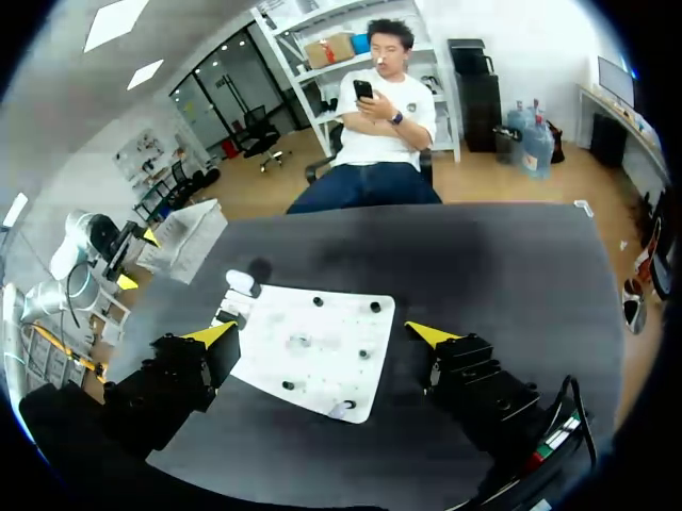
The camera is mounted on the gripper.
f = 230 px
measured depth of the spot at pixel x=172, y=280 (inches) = 20.9
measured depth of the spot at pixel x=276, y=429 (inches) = 8.1
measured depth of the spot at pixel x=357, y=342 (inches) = 9.8
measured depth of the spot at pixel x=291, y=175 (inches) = 98.3
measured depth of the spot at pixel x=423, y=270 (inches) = 11.1
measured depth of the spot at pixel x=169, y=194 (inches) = 117.6
